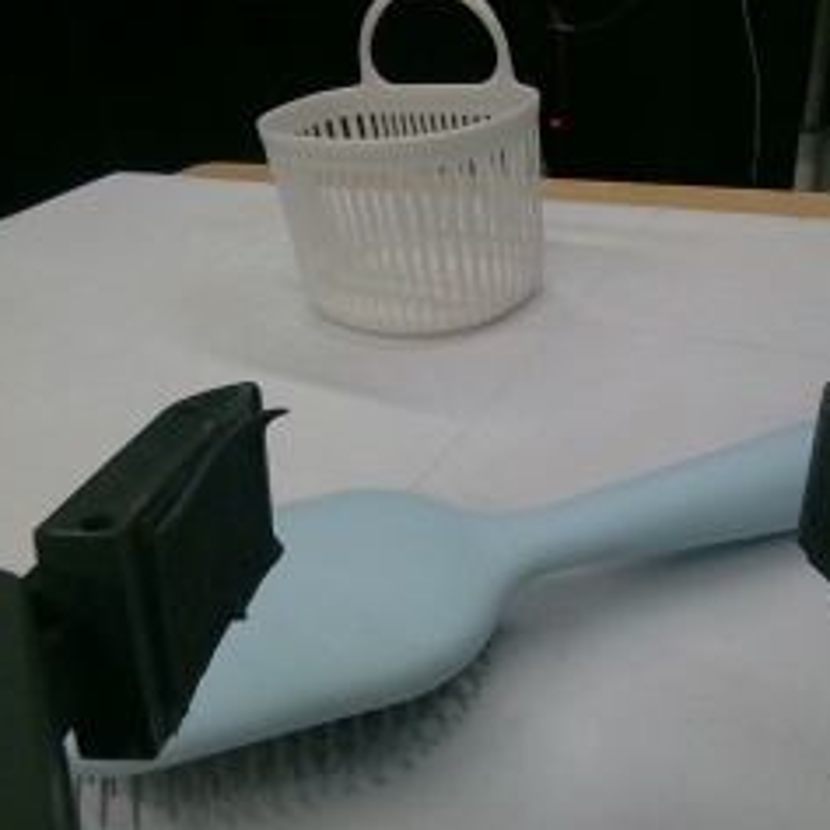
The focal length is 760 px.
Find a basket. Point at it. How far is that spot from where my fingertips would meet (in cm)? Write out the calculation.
Where the fingertips would meet: at (534, 468), depth: about 11.2 cm
Basket: at (411, 208), depth: about 31.5 cm
Ahead = object depth - fingertip depth = 31.5 - 11.2 = 20.3 cm
Right of the fingertips: about -3.4 cm
Down from the fingertips: about -9.3 cm
Total distance = sqrt(ahead^2 + right^2 + down^2) = sqrt(20.3^2 + (-3.4)^2 + (-9.3)^2) = 22.6 cm
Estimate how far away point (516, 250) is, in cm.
35.2
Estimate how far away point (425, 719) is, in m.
0.189
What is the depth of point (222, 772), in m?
0.185
